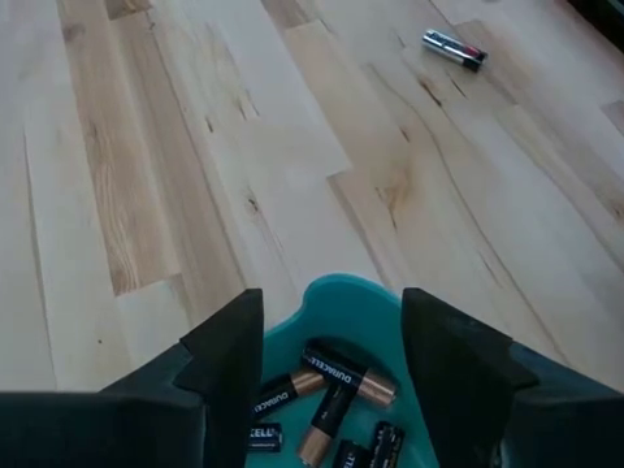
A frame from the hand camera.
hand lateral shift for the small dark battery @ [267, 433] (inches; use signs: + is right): -1
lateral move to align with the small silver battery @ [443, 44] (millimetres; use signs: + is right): 107
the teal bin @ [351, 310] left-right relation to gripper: right
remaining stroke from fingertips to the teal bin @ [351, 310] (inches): 3
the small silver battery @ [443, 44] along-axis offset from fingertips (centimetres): 25
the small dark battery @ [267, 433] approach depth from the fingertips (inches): 3
